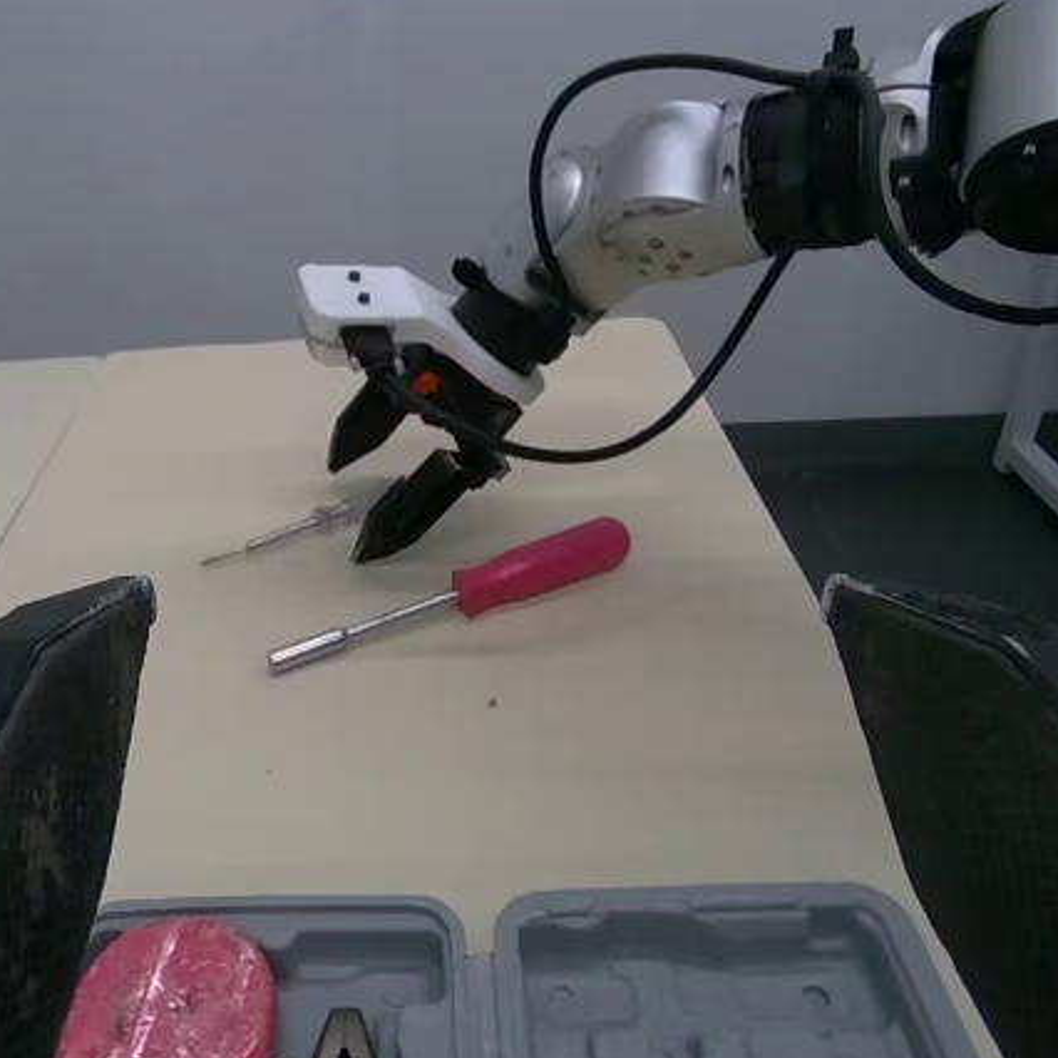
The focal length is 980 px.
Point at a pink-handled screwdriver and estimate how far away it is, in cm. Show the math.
Position in the image: (594, 547)
Opposite edges: (268, 664), (628, 535)
Apparent size = √((628 - 268)² + (664 - 535)²) = 382 px
Actual size ≈ 16.8 cm
Distance from the camera = focal length · actual size / apparent size = 980 · 16.8 / 382 = 43.1 cm
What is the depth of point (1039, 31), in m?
0.28
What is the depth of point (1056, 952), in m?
0.07
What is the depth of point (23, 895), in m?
0.07
